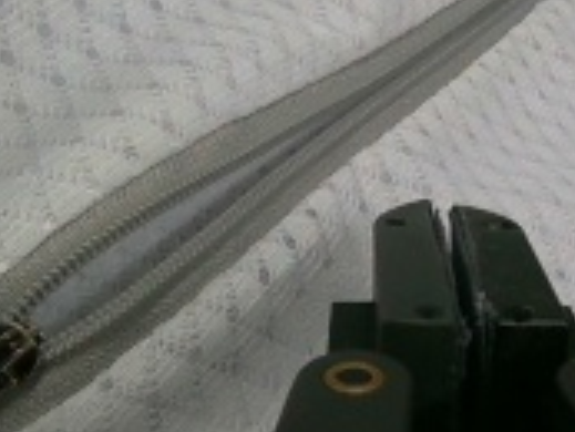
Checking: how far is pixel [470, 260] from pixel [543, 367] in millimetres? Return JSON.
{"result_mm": 20}
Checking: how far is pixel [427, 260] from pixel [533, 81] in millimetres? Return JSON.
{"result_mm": 97}
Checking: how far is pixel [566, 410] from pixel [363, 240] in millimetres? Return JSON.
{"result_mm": 73}
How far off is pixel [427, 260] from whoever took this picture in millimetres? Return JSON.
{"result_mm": 91}
